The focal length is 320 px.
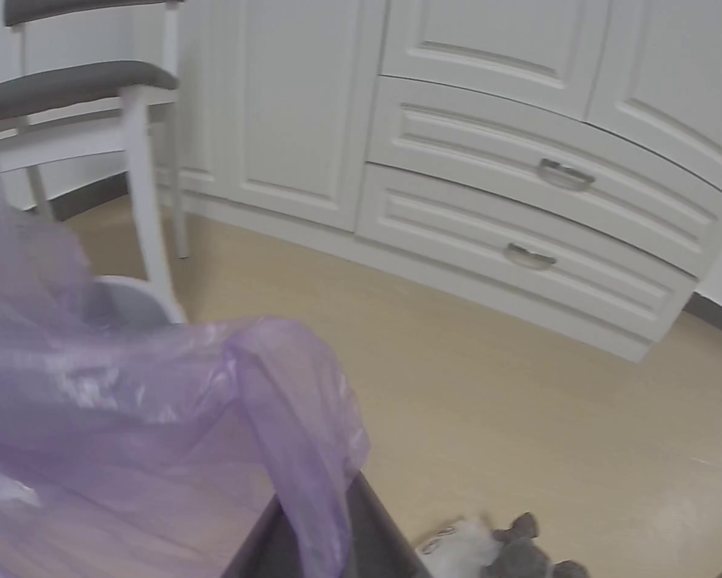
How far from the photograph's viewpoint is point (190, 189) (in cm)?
89.3

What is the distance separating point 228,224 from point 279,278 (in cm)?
34.8

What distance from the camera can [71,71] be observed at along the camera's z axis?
0.650 feet

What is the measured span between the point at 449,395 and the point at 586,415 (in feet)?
0.943

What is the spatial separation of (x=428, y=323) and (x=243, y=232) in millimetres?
591

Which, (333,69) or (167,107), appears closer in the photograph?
(167,107)

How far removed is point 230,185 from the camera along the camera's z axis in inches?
32.73

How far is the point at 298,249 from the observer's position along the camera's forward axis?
0.849 metres

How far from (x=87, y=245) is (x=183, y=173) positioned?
37.0 cm

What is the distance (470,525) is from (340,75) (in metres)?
0.790

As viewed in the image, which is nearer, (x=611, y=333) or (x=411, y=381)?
(x=411, y=381)

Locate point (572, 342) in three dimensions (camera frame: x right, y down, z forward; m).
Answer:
(0.514, 0.121, 0.692)

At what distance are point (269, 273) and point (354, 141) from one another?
0.358 m

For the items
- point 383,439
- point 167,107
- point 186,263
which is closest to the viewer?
point 383,439

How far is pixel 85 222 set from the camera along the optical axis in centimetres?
82.5

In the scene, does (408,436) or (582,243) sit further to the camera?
(582,243)

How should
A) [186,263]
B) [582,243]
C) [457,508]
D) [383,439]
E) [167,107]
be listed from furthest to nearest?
[186,263]
[582,243]
[167,107]
[383,439]
[457,508]

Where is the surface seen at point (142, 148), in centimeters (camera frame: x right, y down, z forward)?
(-23.5, -15.9, 28.2)

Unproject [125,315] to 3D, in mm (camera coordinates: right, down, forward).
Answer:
(-239, 26, 268)

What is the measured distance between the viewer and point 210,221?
3.038 ft

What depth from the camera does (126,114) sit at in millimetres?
254

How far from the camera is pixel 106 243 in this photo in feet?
2.404

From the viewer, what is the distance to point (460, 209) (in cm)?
65.7
